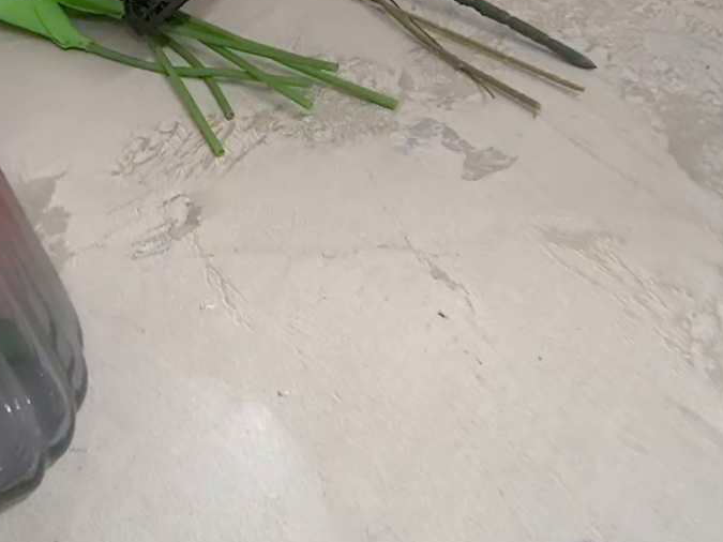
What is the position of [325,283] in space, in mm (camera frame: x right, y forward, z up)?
(-19, 328, -4)

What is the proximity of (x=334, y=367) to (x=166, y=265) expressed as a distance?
94mm

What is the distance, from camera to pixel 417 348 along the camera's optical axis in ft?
1.012

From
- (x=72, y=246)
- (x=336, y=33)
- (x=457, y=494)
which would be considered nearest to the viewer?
(x=457, y=494)

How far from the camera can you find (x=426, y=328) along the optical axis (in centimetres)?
31.5

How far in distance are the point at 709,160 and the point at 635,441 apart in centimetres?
17.5

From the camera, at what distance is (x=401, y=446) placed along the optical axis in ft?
0.915

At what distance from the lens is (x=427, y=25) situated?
1.575ft

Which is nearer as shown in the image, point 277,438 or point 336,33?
point 277,438

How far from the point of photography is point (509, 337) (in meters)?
0.315

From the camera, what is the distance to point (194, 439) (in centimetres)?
27.3

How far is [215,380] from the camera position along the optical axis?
0.291 m

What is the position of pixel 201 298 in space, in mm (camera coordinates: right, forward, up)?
(-74, 319, -11)

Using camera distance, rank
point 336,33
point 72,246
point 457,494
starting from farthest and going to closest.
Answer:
point 336,33 → point 72,246 → point 457,494

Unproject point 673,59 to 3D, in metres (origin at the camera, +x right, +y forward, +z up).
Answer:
(0.182, 0.461, 0.122)

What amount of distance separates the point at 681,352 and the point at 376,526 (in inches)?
5.61

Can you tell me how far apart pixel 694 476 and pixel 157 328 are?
205 mm

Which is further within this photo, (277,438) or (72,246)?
(72,246)

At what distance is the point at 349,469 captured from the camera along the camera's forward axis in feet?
0.890

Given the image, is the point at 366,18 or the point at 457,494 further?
the point at 366,18

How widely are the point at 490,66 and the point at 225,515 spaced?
30.3 centimetres

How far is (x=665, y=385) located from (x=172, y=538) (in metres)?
0.192

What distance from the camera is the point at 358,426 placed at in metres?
0.283
